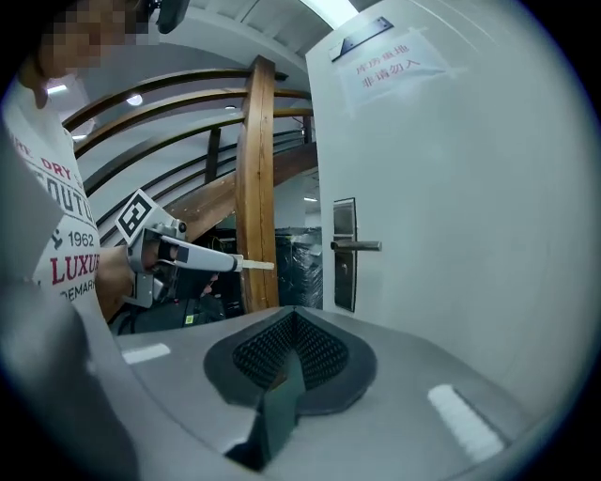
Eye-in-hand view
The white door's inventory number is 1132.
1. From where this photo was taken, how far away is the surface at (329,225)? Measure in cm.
46cm
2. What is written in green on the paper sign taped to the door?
The writing is red, not green.
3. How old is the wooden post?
Can't tell from the photo.
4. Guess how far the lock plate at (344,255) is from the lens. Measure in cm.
41cm
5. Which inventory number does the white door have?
1132
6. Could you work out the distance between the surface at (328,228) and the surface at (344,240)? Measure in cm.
8cm
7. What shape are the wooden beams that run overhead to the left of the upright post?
They are long and curved, like arches.
